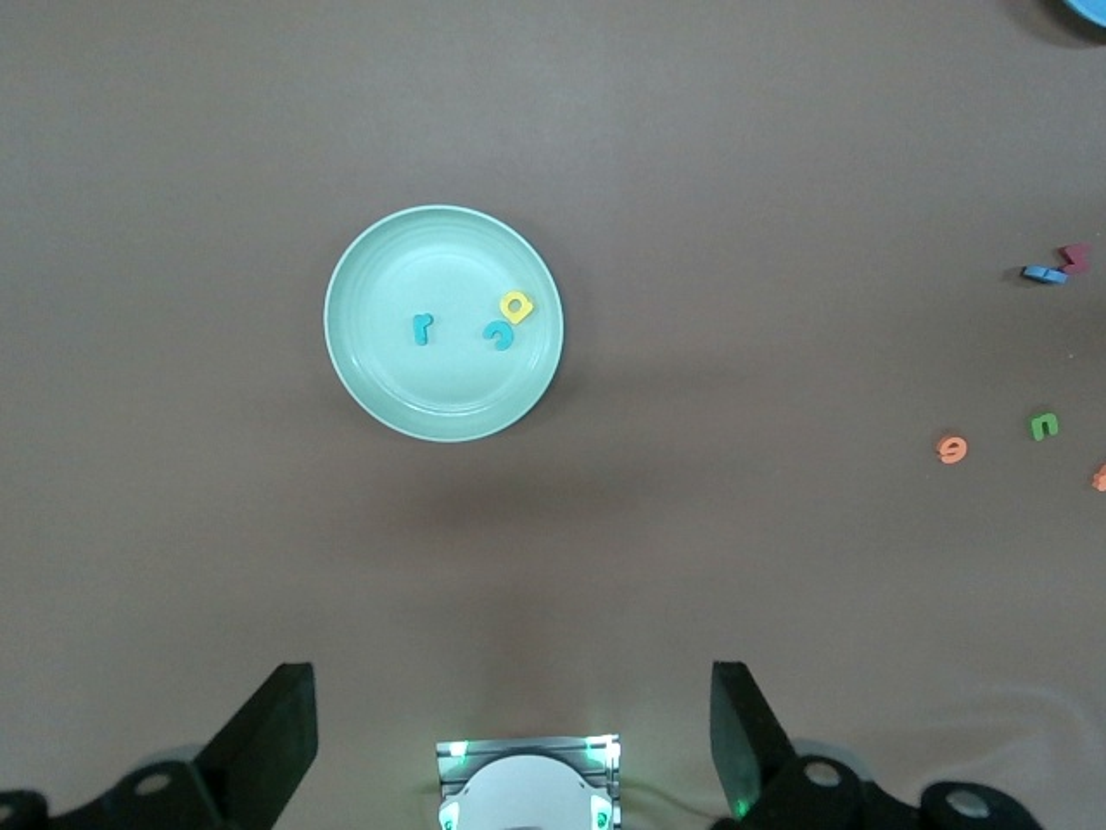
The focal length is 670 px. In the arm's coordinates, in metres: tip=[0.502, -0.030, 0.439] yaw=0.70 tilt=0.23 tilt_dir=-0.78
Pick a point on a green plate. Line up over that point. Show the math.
Green plate: pixel (458, 376)
Spot straight below the gripper: (534, 335)
Gap right in the picture ~ -0.068 m
Gap up in the picture ~ -0.034 m
Picture right, in the arm's axes = (cos(yaw), sin(yaw)) = (cos(0.70), sin(0.70)) = (0.765, 0.644)
Picture up, in the arm's axes = (-sin(yaw), cos(yaw)) = (-0.644, 0.765)
Move = gap right * picture right + gap up * picture up = -0.068 * (0.765, 0.644) + (-0.034) * (-0.644, 0.765) = (-0.030, -0.070) m
Target = tip + move = (0.502, -0.030) + (-0.030, -0.070) = (0.472, -0.100) m
Distance to move = sqrt((-0.030)**2 + (-0.070)**2) = 0.076 m
Already lined up (within 0.02 m)? 0.076 >= 0.02, so no
